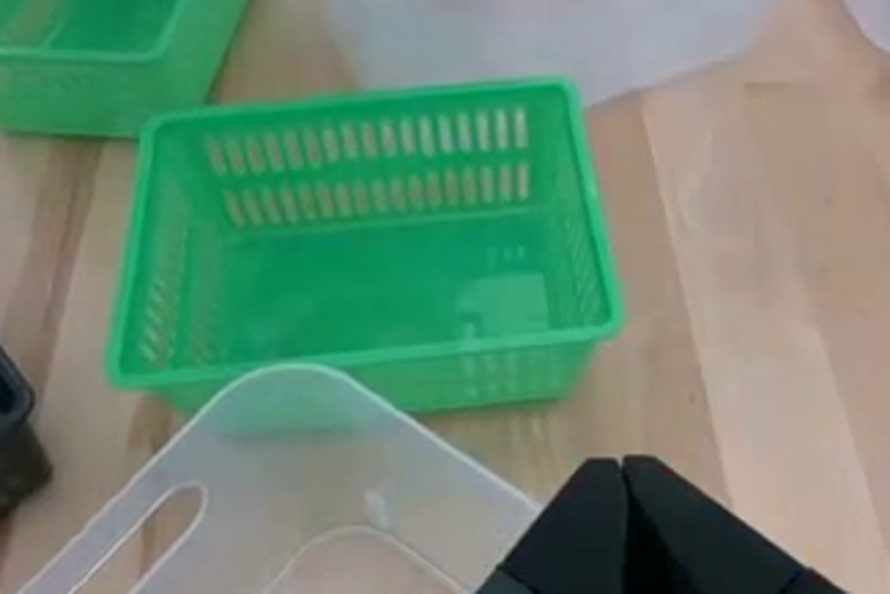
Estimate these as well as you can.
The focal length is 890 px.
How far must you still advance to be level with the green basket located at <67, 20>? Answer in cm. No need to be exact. 35 centimetres
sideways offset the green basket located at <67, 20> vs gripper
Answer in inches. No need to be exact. left 9 inches
